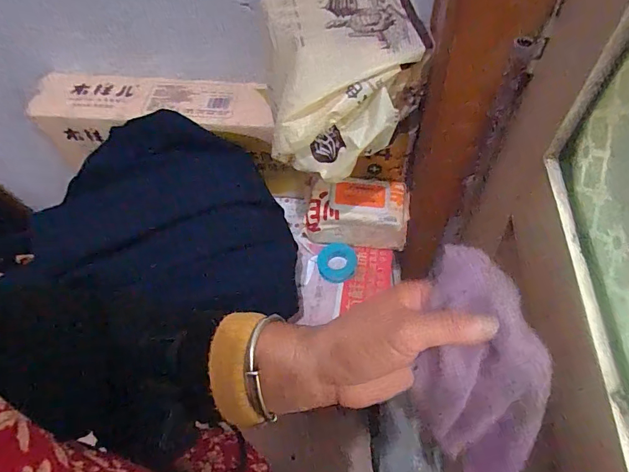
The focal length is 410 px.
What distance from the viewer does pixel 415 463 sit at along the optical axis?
85.1 centimetres

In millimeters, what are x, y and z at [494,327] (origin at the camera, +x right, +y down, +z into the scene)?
(113, 57, 247)

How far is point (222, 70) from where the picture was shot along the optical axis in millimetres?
682

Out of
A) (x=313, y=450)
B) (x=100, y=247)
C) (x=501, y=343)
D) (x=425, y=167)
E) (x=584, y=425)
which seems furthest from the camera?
(x=313, y=450)

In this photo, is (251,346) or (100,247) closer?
(251,346)

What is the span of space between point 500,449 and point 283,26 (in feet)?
1.606

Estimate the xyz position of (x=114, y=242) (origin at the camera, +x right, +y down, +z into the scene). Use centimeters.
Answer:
(-26.2, 1.0, 57.6)

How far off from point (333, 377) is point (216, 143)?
0.464 meters

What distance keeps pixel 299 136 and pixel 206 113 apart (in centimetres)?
22.2

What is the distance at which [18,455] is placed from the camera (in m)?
0.170

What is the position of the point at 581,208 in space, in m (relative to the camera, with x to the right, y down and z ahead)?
(0.217, -0.022, 0.314)

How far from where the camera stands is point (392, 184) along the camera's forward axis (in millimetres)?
669

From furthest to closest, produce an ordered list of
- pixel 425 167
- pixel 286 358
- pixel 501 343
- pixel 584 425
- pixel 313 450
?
pixel 313 450
pixel 425 167
pixel 584 425
pixel 286 358
pixel 501 343

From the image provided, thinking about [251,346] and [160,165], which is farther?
[160,165]

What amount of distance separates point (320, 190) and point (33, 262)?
1.292 ft

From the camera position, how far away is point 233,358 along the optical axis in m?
0.287

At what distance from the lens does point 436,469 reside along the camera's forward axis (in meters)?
0.834

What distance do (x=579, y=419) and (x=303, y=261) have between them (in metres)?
0.441

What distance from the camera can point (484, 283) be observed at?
0.255 m

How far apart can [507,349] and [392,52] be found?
0.342 metres

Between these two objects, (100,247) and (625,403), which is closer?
(625,403)

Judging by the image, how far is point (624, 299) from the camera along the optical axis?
26.8cm

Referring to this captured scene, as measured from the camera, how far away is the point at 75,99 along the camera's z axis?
0.674 meters
